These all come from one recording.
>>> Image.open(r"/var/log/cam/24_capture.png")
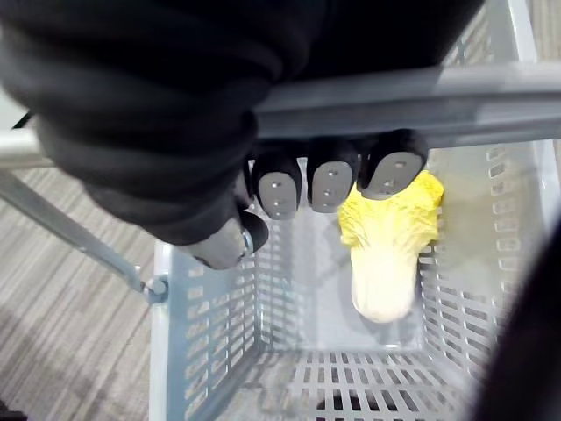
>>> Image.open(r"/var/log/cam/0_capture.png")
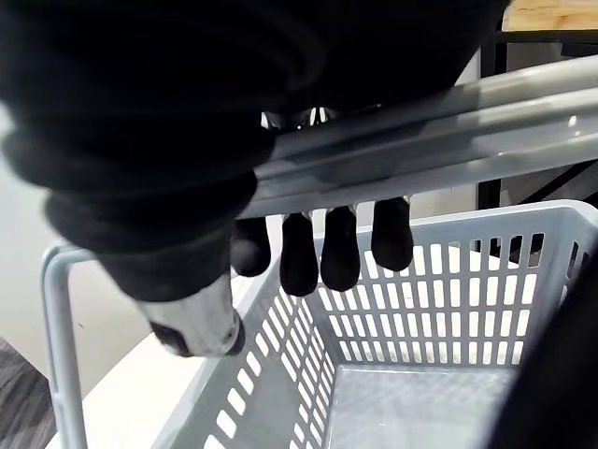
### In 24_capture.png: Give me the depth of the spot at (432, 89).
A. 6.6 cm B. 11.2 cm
A

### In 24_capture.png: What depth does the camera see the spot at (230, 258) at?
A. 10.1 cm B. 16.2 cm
A

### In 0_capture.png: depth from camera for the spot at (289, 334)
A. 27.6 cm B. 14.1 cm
A

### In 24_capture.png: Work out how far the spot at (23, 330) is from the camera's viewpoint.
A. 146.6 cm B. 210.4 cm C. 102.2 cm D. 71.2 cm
D

